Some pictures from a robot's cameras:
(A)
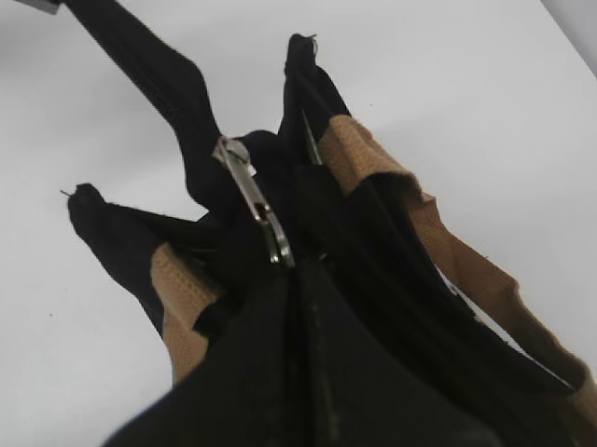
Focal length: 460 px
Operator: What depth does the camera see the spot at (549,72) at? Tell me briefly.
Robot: It's about 38.0 centimetres away.
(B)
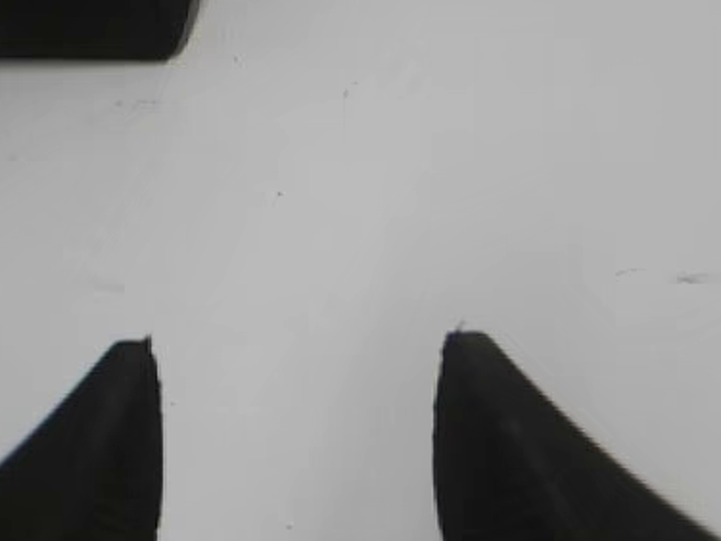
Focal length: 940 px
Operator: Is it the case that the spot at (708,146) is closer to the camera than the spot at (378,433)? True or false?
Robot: False
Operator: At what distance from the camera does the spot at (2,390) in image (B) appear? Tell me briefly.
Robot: It's 34.9 centimetres away.
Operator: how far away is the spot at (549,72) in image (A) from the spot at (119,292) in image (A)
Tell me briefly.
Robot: Around 37.9 centimetres, point to point.
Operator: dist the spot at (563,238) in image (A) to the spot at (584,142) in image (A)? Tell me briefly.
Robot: roughly 8.3 centimetres
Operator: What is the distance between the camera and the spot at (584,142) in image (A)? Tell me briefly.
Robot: Maybe 36.1 centimetres.
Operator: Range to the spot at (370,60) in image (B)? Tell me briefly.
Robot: Close to 44.6 centimetres.
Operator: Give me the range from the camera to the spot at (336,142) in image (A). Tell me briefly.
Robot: Somewhere near 18.3 centimetres.
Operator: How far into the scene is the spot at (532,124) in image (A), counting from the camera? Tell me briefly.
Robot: Roughly 36.9 centimetres from the viewpoint.
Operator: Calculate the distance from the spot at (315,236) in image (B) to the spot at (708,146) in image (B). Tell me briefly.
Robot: Straight line: 18.2 centimetres.
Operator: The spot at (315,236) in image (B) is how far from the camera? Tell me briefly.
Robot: 39.2 centimetres, roughly.
